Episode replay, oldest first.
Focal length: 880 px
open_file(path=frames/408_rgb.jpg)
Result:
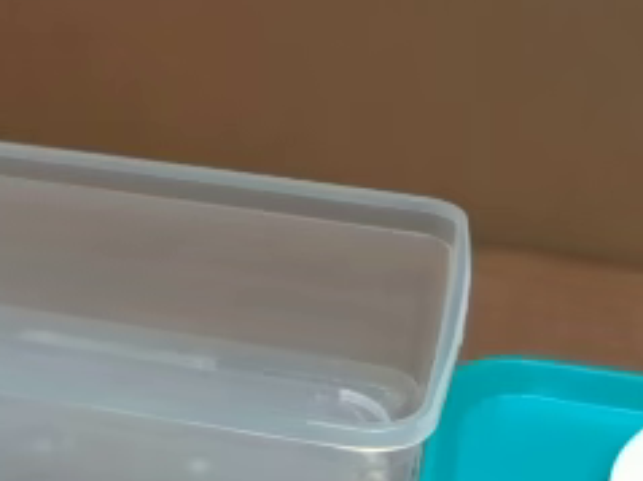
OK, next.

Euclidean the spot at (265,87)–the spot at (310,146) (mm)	51
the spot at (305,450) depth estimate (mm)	236
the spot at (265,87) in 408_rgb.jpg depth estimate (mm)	625
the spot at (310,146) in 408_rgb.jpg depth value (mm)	633
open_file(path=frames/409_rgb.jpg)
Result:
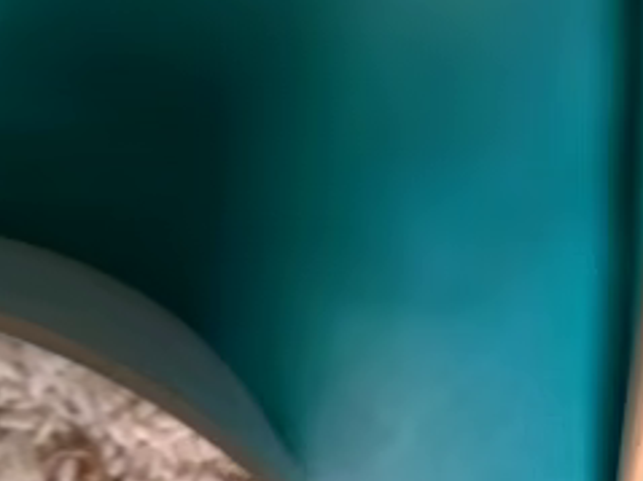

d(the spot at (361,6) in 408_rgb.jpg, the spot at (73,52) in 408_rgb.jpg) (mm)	218
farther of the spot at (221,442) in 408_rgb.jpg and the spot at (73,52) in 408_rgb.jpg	spot at (73,52) in 408_rgb.jpg
